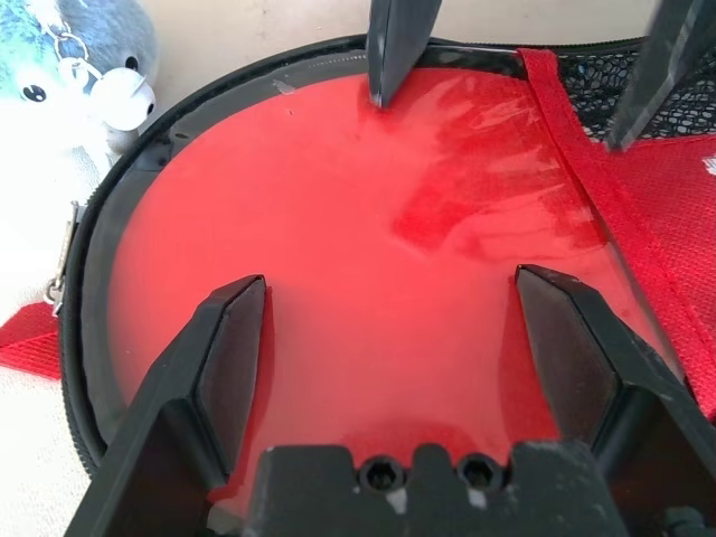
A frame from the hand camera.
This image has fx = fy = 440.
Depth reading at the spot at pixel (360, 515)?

5.6 centimetres

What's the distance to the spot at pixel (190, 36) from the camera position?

19.3 centimetres

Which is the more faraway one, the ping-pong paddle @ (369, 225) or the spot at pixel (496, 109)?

the spot at pixel (496, 109)

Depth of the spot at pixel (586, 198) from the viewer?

13.9 centimetres

